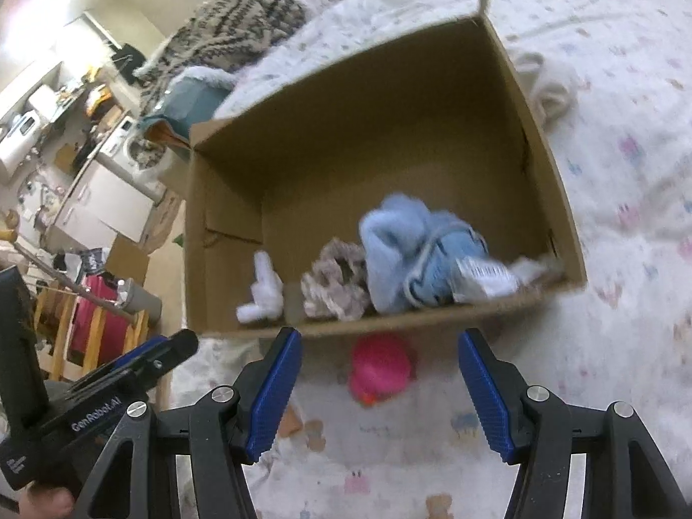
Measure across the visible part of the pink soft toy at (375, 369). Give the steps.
Real size ≈ 4.5 cm
Opposite edges: (351, 369), (415, 369)
Apparent size = 415 − 351 = 64 px
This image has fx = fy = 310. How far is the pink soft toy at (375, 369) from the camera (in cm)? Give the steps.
Depth = focal length × real size ÷ apparent size = 310 × 4.5 ÷ 64 = 21.8 cm
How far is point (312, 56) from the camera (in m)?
0.642
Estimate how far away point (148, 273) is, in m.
1.721
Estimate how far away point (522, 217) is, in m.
0.223
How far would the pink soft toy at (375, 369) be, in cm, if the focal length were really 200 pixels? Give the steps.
Depth = focal length × real size ÷ apparent size = 200 × 4.5 ÷ 64 = 14.1 cm
